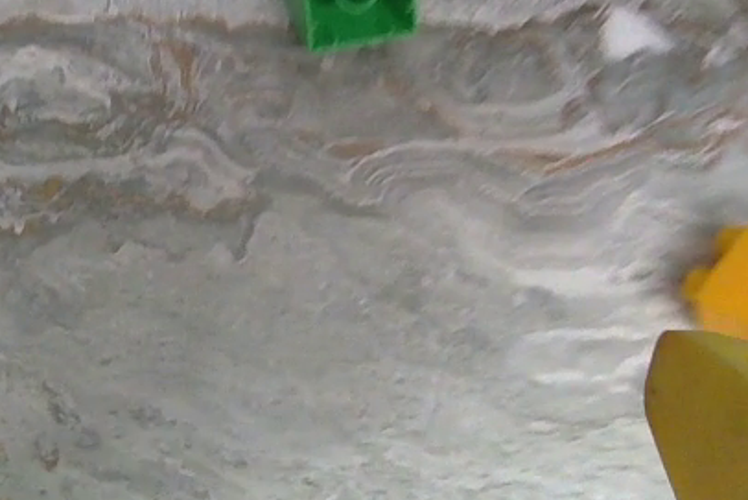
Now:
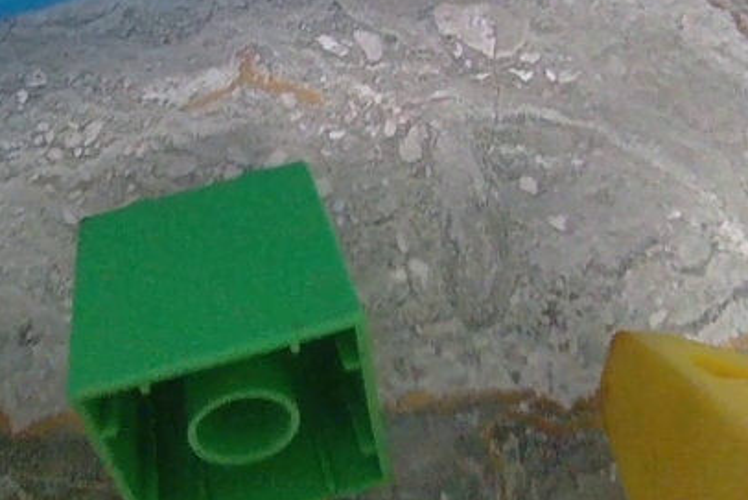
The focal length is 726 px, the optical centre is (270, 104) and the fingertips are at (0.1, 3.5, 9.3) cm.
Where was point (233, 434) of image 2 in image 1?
out of view
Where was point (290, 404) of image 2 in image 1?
out of view
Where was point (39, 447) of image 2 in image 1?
[241, 36]
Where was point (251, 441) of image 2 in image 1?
out of view
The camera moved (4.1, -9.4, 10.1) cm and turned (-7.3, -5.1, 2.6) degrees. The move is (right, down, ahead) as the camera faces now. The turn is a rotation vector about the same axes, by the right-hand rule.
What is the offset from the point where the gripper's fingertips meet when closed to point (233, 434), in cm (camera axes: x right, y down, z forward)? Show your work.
Same point in image 1: out of view, so can't triangulate
Depth by eye ≈ 8.6 cm
Right of the camera = (x − centre x) × depth ÷ focal length = (233 − 270) × 8.6 ÷ 726 = -0.4 cm
Down from the camera = (y − centre y) × depth ÷ focal length = (434 − 104) × 8.6 ÷ 726 = 3.9 cm
Offset = (right, down, depth) − fingertips = (-0.4, 3.9, 8.6) − (0.1, 3.5, 9.3) = (-0.5, 0.4, -0.7) cm
If I closed now, would that point be between the fingertips? yes
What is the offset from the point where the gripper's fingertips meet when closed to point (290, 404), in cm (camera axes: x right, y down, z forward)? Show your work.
Same point in image 1: out of view, so can't triangulate
Depth by eye ≈ 8.2 cm
Right of the camera = (x − centre x) × depth ÷ focal length = (290 − 270) × 8.2 ÷ 726 = 0.2 cm
Down from the camera = (y − centre y) × depth ÷ focal length = (404 − 104) × 8.2 ÷ 726 = 3.4 cm
Offset = (right, down, depth) − fingertips = (0.2, 3.4, 8.2) − (0.1, 3.5, 9.3) = (0.1, -0.1, -1.1) cm
If I closed now, would that point be between the fingertips? yes
